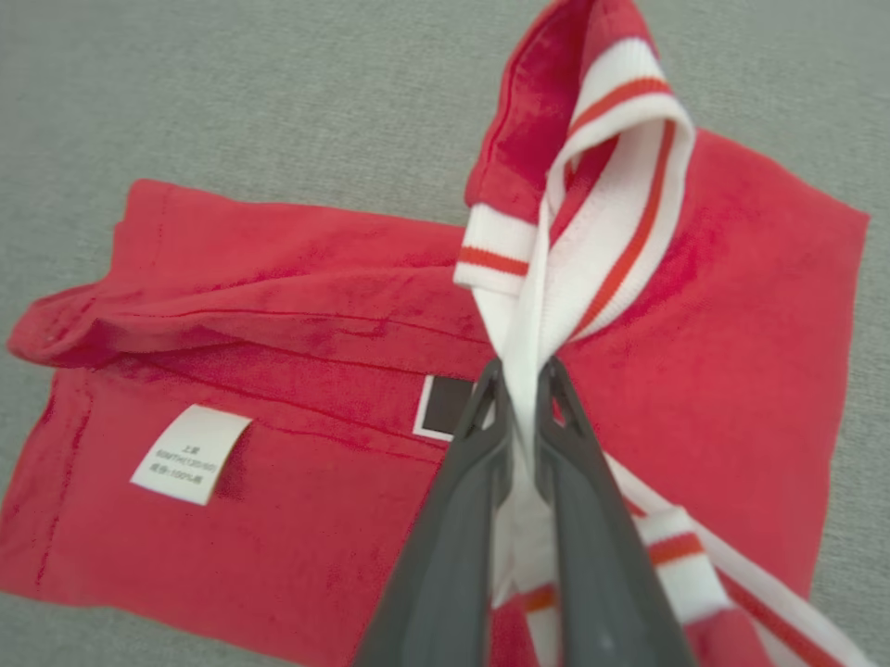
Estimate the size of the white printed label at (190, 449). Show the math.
Physical size ≈ 3.1 cm
Edges: (167, 494), (212, 409)
Apparent size = √((212 - 167)² + (494 - 409)²) = 96 px
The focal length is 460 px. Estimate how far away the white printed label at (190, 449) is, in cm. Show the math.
Distance = focal length · physical size / apparent size = 460 · 3.1 / 96 = 14.9 cm
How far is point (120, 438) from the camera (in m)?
0.168
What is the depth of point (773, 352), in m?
0.168
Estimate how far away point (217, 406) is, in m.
0.171
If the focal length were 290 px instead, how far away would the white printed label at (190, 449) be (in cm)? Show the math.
Distance = focal length · physical size / apparent size = 290 · 3.1 / 96 = 9.4 cm
